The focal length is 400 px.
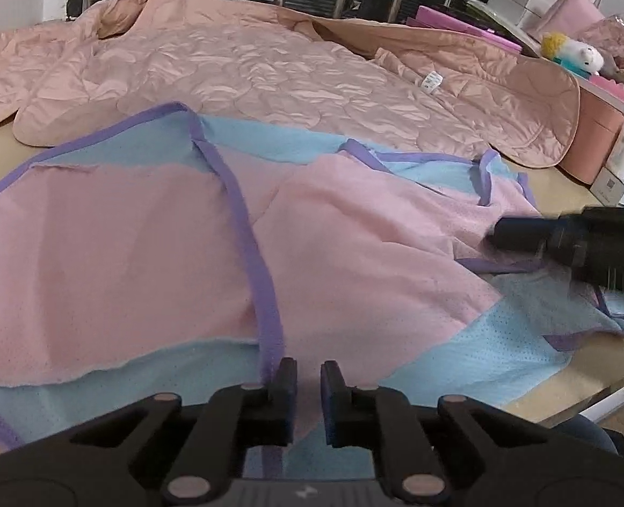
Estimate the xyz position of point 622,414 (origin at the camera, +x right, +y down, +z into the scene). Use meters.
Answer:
(1.172, 0.585, 1.082)

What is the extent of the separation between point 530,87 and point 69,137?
0.64 metres

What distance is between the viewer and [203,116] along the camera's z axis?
12.51 inches

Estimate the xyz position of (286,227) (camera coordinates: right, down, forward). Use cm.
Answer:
(-1.5, -1.5, 23.9)

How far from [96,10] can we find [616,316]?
702 millimetres

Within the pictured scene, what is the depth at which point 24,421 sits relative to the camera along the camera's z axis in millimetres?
119

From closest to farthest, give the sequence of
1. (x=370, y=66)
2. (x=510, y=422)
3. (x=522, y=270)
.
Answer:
(x=510, y=422) < (x=522, y=270) < (x=370, y=66)

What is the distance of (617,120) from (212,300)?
23.21 inches

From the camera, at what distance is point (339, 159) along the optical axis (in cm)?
31.1

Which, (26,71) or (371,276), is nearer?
(371,276)

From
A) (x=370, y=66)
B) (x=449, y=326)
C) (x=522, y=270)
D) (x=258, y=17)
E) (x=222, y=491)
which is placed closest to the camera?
(x=222, y=491)

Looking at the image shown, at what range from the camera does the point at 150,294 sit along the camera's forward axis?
0.601 feet

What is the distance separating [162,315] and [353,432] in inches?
4.53

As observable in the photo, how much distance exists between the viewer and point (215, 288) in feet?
0.64

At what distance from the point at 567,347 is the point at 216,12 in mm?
769

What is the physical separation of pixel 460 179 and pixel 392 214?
0.436ft

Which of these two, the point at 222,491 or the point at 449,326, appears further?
the point at 449,326

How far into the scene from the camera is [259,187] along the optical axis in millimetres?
273

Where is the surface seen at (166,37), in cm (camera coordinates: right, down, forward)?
(-22.1, -33.3, 52.5)

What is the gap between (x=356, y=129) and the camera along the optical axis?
0.38 meters

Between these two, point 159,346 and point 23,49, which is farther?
point 23,49

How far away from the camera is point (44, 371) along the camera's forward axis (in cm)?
13.7

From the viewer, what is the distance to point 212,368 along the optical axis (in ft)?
0.53
